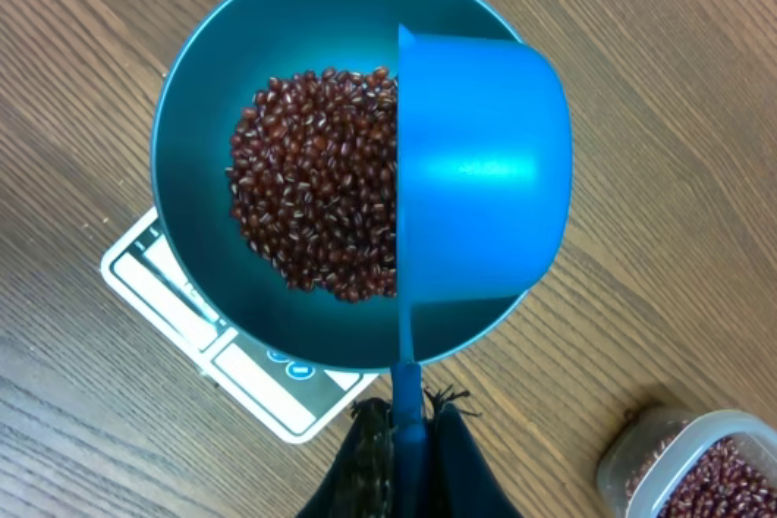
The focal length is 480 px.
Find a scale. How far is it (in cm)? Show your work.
Location: (292, 394)
Edge pixels: (113, 245), (337, 413)
Span in the image = sqrt((337 - 113)**2 + (413 - 245)**2) = 280 px
Physical span ~ 15.4 cm
Distance = focal length * physical span / span in the image = 480 * 15.4 / 280 = 26.4 cm
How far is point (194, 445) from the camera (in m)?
0.281
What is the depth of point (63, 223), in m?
0.262
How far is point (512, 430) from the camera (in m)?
0.321
